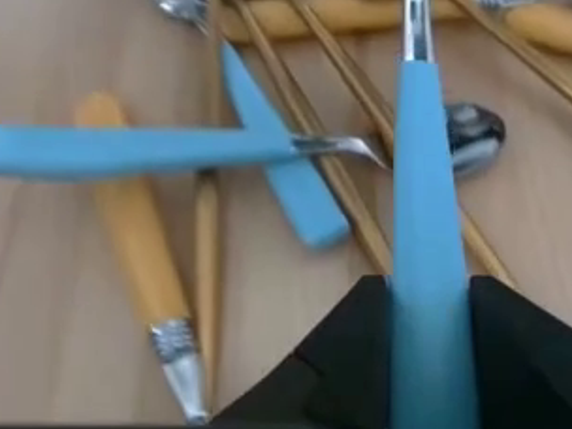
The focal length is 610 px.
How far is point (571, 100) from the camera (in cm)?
20.3
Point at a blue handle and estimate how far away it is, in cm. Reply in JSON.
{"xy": [435, 411], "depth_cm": 9.0}
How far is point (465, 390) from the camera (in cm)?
9.2
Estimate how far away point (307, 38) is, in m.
0.227
